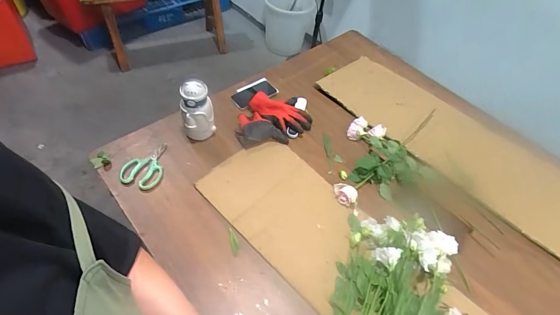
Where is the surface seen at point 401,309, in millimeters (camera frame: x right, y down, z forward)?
(241, 303, 614)

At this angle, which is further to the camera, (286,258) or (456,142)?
(456,142)

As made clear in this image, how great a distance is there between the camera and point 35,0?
6.358 ft

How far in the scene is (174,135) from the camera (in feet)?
3.02

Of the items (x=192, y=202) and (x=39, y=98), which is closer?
(x=192, y=202)

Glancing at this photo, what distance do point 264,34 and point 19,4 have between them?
156.2 centimetres

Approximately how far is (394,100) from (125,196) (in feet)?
2.94

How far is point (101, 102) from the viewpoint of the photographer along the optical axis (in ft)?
5.86

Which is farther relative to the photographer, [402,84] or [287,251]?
[402,84]

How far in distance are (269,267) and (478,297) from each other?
50.4 centimetres

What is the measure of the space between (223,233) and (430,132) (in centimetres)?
71.8

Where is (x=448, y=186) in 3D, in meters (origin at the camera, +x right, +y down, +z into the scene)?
(0.473, 0.082, 0.867)

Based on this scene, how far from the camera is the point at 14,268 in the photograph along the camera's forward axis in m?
0.22

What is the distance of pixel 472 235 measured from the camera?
31.35 inches

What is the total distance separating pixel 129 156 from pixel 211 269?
1.280 ft

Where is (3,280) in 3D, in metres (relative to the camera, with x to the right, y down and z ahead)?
(-0.187, 0.083, 0.209)

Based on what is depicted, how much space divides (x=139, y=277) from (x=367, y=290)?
19.11 inches

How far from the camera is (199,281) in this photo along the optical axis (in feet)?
2.24

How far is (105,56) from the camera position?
1.88 m

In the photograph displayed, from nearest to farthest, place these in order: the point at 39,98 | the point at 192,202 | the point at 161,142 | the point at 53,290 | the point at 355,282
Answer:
1. the point at 53,290
2. the point at 355,282
3. the point at 192,202
4. the point at 161,142
5. the point at 39,98

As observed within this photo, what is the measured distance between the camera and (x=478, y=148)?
3.192 feet

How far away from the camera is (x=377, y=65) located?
3.808ft

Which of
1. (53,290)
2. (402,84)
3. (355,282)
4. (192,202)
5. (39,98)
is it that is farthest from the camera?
(39,98)
